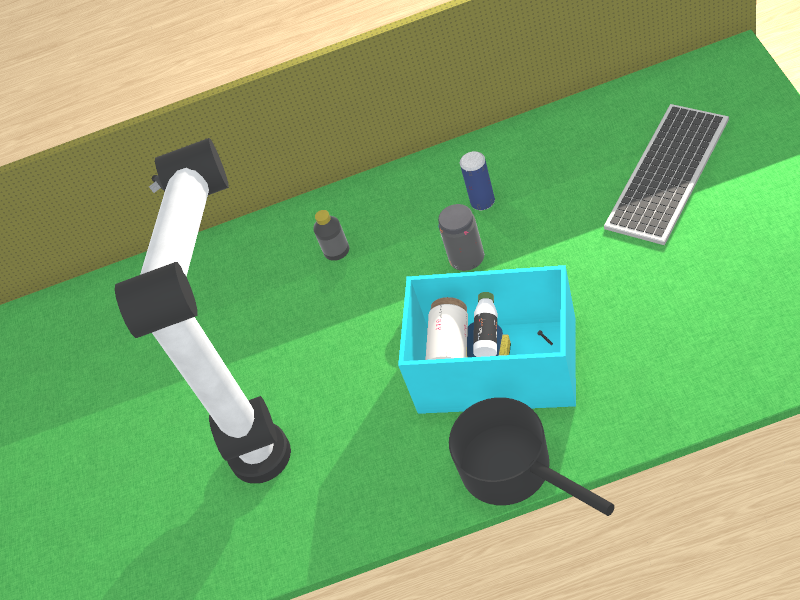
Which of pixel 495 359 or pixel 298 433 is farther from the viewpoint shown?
pixel 298 433

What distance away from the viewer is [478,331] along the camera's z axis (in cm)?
222.2

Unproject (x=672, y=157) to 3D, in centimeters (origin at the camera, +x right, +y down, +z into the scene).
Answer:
(56.8, -29.7, 253.0)

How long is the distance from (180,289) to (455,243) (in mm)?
727

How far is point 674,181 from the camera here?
8.172 ft

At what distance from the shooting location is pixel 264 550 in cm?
221.7

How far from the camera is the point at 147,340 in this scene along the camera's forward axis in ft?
8.448

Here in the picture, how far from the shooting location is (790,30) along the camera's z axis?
3662mm

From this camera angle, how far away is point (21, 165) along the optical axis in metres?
2.456

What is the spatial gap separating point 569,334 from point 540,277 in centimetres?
12.1

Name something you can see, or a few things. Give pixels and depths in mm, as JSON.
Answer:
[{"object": "jar", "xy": [447, 329], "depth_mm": 2248}, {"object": "pot", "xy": [507, 452], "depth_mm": 2220}]

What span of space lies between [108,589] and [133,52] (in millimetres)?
2533

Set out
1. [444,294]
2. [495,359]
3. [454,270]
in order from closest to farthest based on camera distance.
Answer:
[495,359]
[444,294]
[454,270]

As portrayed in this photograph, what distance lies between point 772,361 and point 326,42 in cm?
232.3

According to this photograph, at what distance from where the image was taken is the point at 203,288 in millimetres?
2627

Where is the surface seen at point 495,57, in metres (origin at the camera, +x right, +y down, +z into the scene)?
(0.203, -0.515, 2.581)

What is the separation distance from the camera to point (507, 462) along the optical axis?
2.208m

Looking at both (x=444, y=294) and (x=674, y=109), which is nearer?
(x=444, y=294)
